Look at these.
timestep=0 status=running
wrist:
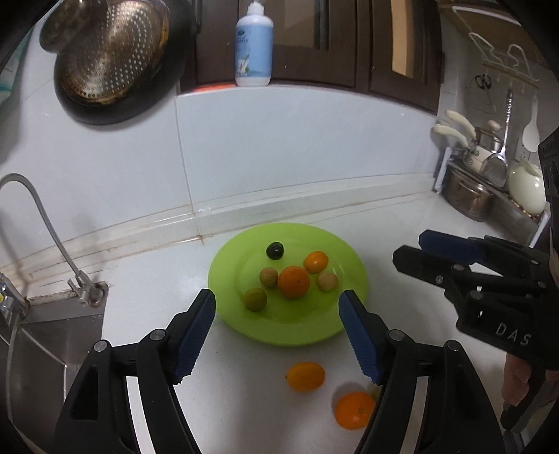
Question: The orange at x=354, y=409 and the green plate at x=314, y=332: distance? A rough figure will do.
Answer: 10cm

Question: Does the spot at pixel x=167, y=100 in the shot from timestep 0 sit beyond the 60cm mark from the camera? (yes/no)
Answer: no

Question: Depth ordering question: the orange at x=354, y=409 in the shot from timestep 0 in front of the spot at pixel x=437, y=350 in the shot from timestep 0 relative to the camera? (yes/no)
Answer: no

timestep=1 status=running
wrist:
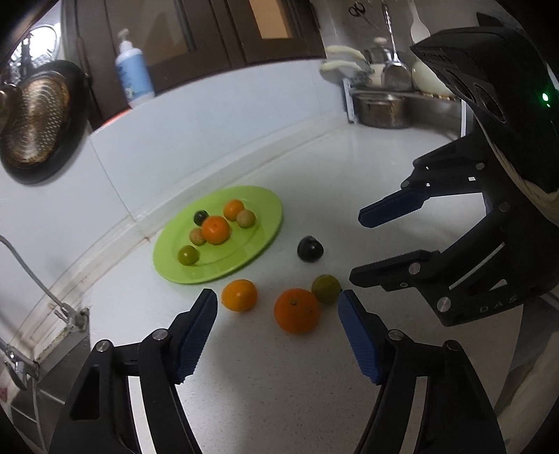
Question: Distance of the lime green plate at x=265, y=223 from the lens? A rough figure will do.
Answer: 30cm

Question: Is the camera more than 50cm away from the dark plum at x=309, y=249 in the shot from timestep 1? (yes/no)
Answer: no

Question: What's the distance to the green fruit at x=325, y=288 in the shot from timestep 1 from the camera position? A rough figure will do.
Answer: 19cm

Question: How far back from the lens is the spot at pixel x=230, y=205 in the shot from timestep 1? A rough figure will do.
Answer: 32cm

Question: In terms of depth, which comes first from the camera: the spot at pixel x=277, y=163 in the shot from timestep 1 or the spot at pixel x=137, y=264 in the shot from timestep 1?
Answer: the spot at pixel x=137, y=264 in the shot from timestep 1

